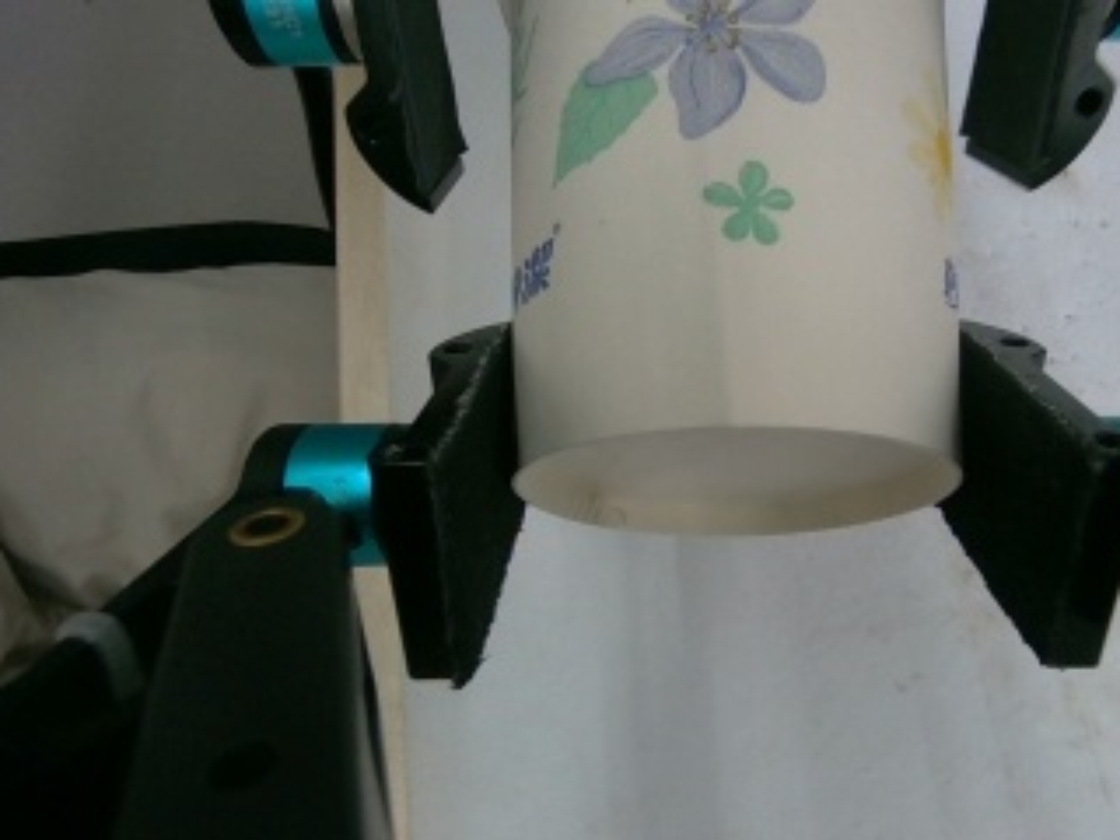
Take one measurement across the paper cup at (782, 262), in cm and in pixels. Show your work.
True span: about 5.2 cm
Edges: (514, 269), (945, 259)
Apparent span = sqrt((945 - 514)^2 + (269 - 259)^2) = 431 px
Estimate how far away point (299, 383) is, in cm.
34.9
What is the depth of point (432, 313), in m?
0.21
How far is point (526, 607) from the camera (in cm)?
19.0
